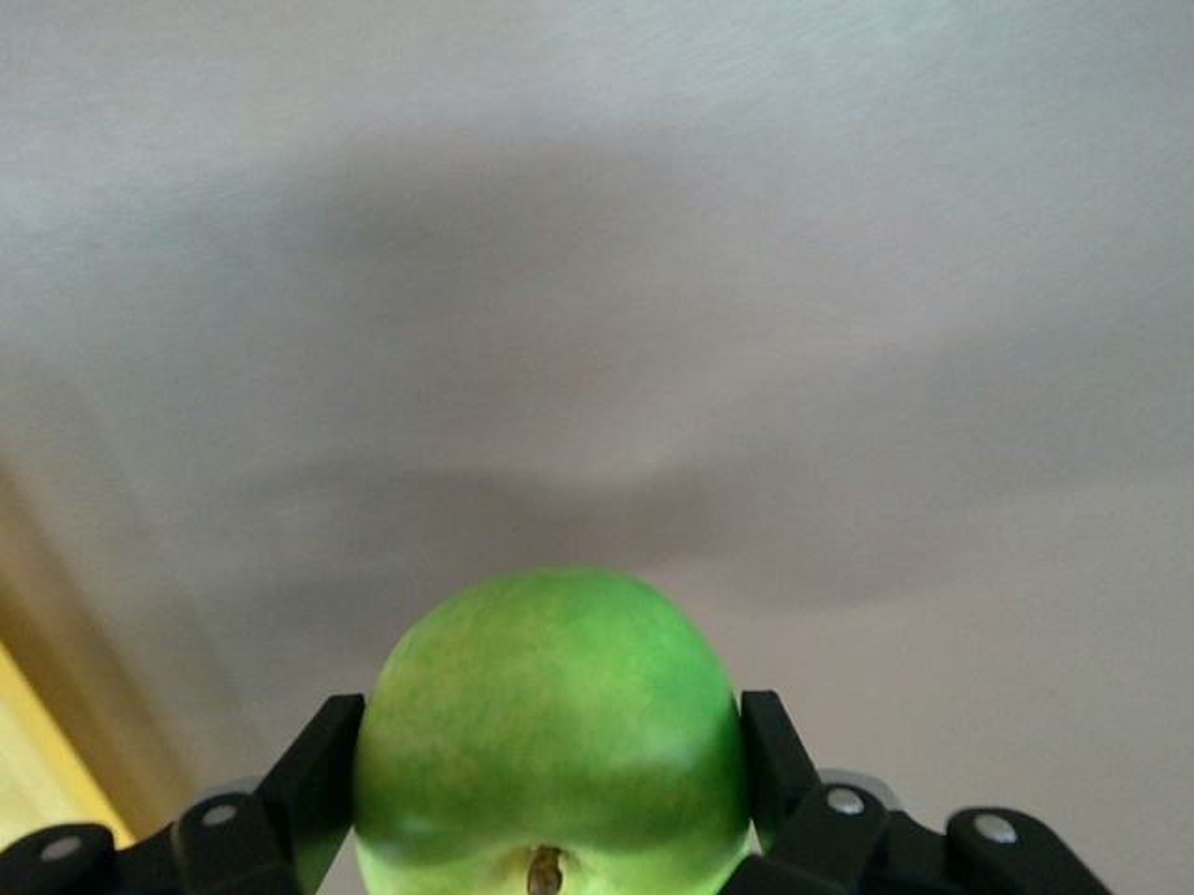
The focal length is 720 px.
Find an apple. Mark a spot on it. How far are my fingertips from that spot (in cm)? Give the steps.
Where the fingertips would meet: at (553, 713), depth ≈ 16.4 cm
Apple: at (549, 746), depth ≈ 12.0 cm
Ahead = object depth - fingertip depth = 12.0 - 16.4 = -4.4 cm
Right of the fingertips ≈ 0.2 cm
Down from the fingertips ≈ -1.0 cm
Distance = sqrt(ahead^2 + right^2 + down^2) = sqrt((-4.4)^2 + 0.2^2 + (-1.0)^2) = 4.5 cm
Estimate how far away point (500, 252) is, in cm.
21.1
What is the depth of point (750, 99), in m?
0.191
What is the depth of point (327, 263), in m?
0.213
